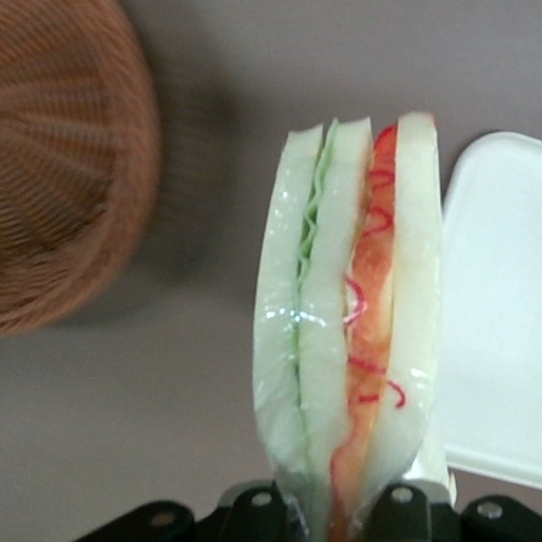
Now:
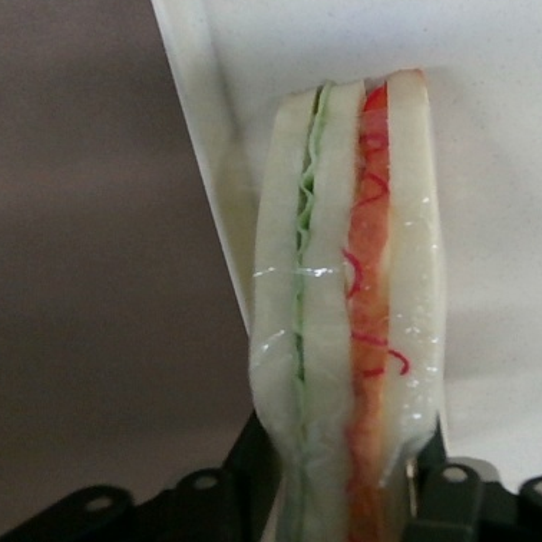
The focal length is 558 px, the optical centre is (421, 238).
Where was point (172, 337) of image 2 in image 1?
hidden
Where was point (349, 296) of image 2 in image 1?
moved
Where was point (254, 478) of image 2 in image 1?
on the gripper
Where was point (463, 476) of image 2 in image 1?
on the gripper
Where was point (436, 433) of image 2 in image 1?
on the gripper
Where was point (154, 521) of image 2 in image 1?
on the gripper
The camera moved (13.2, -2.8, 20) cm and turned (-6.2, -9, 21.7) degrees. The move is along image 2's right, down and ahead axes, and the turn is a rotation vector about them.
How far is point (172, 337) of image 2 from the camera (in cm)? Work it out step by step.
Match in image 1: hidden, so can't triangulate
Depth by eye ≈ 21.9 cm
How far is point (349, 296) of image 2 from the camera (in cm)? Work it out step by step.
Match in image 1: it moved, so can't triangulate
Depth by eye ≈ 13.7 cm
